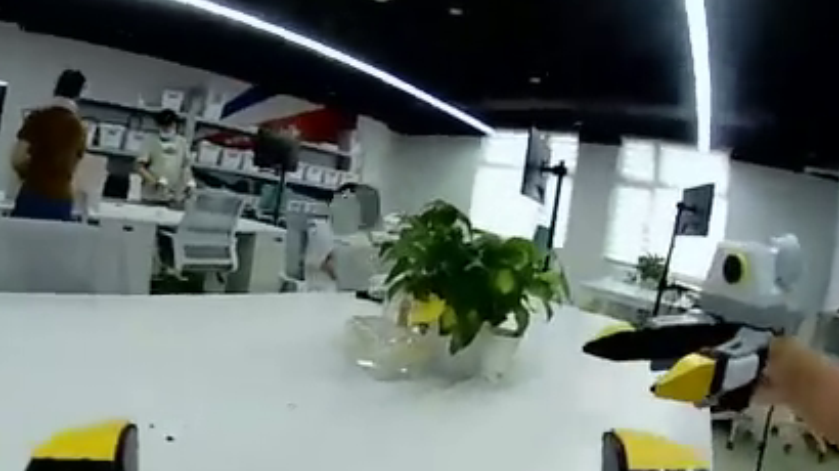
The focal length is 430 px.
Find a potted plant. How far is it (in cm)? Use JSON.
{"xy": [471, 285], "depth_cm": 76.7}
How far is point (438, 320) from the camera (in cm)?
76.0
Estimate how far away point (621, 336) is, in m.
0.281
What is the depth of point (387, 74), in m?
4.956
